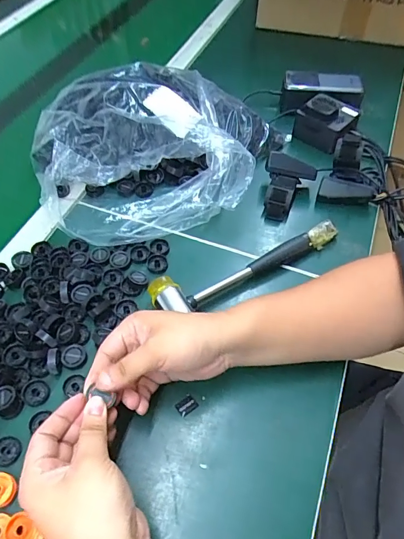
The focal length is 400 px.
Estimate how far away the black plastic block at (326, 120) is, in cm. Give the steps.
Opposite edges: (303, 105), (355, 128)
Physical span ≈ 9.0 cm
Apparent span = √((355 − 303)² + (128 − 105)²) = 57 px
Depth = focal length × physical span / apparent span = 400 × 9.0 / 57 = 63.2 cm
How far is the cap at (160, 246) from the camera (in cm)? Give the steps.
Opposite edges: (149, 247), (169, 247)
Physical span ≈ 2.6 cm
Apparent span = 169 − 149 = 20 px
Depth = focal length × physical span / apparent span = 400 × 2.6 / 20 = 52.0 cm
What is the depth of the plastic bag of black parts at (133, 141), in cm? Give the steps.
Opposite edges: (32, 141), (266, 141)
Physical span ≈ 33.1 cm
Apparent span = 266 − 32 = 234 px
Depth = focal length × physical span / apparent span = 400 × 33.1 / 234 = 56.6 cm
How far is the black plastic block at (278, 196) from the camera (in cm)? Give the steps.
Opposite edges: (284, 176), (274, 221)
Physical span ≈ 6.4 cm
Apparent span = √((284 − 274)² + (221 − 176)²) = 46 px
Depth = focal length × physical span / apparent span = 400 × 6.4 / 46 = 55.7 cm
